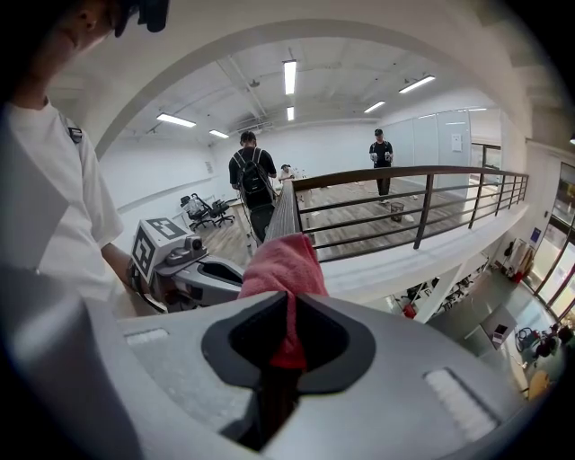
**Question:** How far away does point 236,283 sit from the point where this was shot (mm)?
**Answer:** About 160 millimeters.

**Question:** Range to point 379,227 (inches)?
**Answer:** About 73.2 inches.

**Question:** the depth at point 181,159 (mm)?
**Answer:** About 3529 millimeters.

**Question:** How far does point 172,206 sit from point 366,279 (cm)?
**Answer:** About 474.7 centimeters.

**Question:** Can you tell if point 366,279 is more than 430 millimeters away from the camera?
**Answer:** Yep.

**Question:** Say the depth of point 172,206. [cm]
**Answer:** About 322.5 centimeters.

